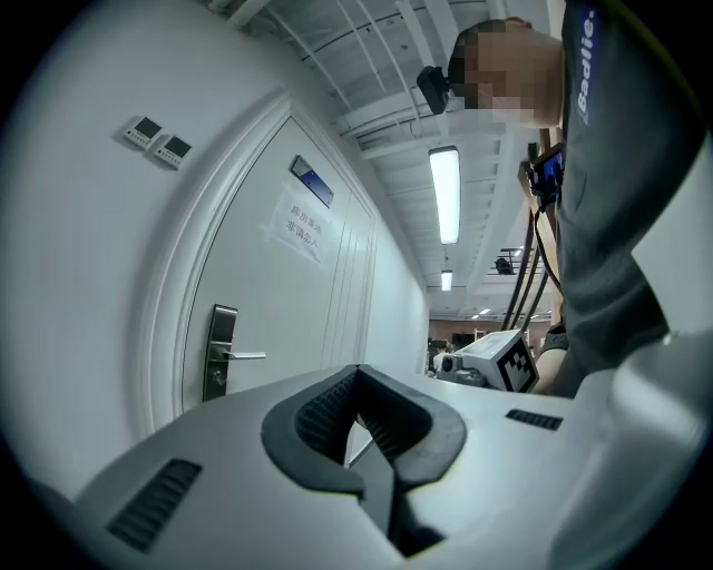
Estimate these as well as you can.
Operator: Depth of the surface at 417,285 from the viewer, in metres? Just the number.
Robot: 2.910
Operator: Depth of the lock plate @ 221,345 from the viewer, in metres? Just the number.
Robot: 0.390
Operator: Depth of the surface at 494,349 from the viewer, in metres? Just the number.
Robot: 0.135
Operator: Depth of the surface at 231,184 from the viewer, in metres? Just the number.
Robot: 0.408
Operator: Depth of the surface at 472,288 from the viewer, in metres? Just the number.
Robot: 3.289
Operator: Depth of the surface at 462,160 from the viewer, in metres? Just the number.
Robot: 1.115
